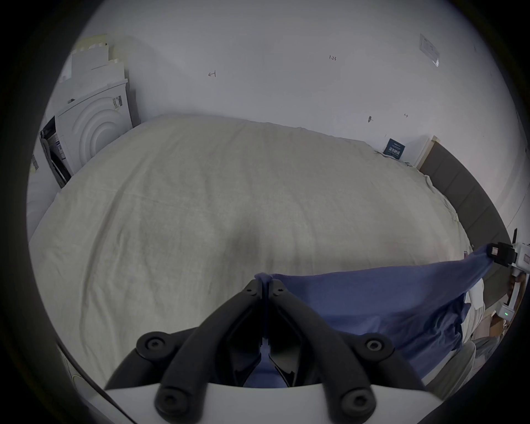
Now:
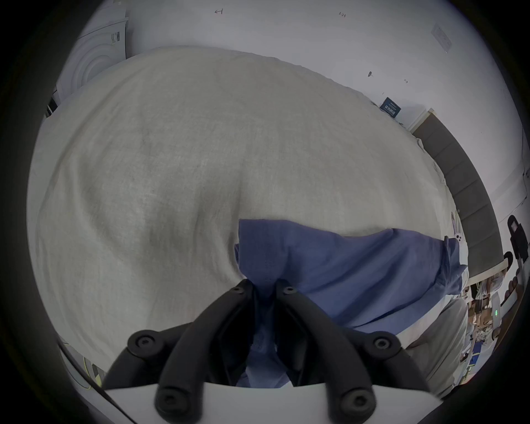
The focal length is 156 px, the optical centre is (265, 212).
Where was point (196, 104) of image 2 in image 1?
[190, 250]
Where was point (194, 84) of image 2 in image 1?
[186, 210]
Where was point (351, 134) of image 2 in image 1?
[347, 240]
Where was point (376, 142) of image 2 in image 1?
[376, 232]
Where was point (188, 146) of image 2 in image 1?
[190, 309]
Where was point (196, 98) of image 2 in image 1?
[190, 239]
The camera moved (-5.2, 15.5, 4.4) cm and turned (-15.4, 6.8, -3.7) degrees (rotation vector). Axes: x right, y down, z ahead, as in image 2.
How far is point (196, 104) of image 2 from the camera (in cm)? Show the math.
In image 1: (190, 250)
Lens distortion: too large to triangulate
Depth ≈ 18.5 cm
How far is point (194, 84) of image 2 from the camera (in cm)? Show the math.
In image 1: (186, 210)
Lens distortion: too large to triangulate
Depth ≈ 21.2 cm
